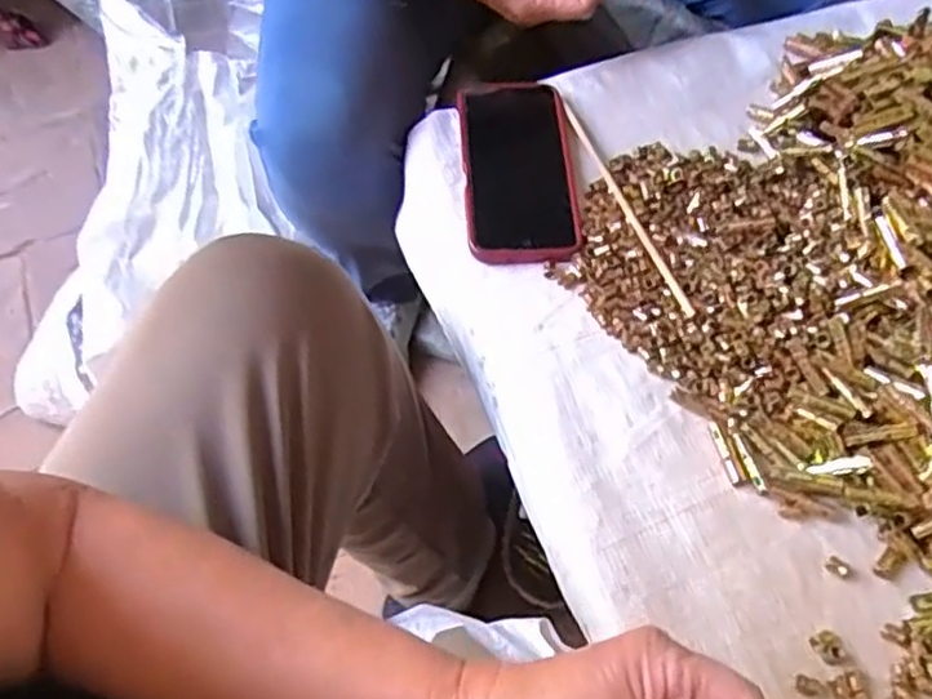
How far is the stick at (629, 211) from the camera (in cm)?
59.0
